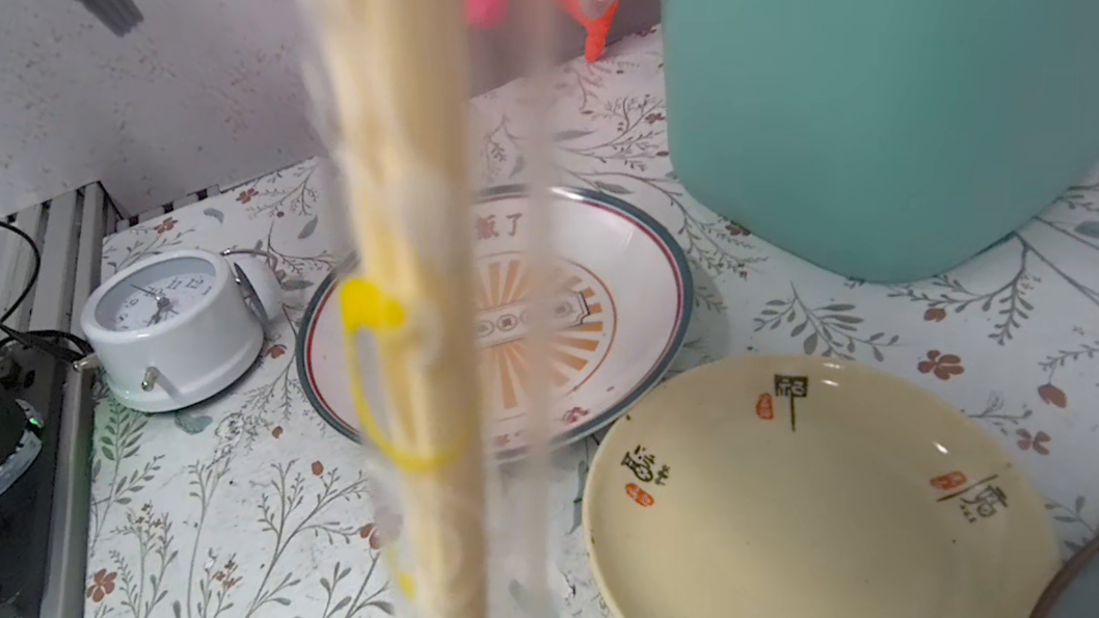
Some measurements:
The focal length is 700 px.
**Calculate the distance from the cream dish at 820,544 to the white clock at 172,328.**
about 30.6 cm

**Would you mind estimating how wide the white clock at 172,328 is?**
about 10.1 cm

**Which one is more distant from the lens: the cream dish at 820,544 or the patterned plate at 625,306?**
the patterned plate

